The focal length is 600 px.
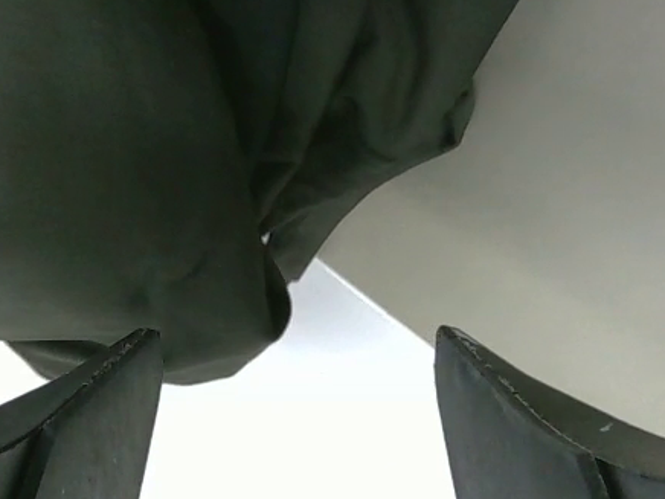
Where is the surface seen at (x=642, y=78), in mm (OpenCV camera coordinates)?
(71, -39, 142)

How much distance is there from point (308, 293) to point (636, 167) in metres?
0.162

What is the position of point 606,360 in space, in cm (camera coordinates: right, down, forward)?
(9.0, 3.7, 20.2)

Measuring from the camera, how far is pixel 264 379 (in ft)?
0.988

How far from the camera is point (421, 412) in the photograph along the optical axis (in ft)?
0.986

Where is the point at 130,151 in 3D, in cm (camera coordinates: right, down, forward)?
(-4.2, -2.0, 12.3)

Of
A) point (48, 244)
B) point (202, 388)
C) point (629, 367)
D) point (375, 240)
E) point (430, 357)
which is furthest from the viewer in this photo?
point (202, 388)

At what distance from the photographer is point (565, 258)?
186 millimetres

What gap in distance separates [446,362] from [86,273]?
0.277ft

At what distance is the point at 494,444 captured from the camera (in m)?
0.104

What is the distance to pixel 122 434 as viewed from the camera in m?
0.115

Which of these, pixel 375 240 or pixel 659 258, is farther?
pixel 375 240

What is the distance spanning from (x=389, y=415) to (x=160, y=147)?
21.8 cm

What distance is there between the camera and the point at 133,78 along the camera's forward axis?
0.115 metres

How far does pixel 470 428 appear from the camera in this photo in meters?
0.118

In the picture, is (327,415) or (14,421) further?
(327,415)

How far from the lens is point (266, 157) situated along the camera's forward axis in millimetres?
172

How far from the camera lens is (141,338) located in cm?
13.4

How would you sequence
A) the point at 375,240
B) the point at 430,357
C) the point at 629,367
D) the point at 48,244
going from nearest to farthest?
1. the point at 48,244
2. the point at 629,367
3. the point at 375,240
4. the point at 430,357

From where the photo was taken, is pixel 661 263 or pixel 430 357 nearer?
pixel 661 263

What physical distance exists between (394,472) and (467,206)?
0.158m

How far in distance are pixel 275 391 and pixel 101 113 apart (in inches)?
8.27
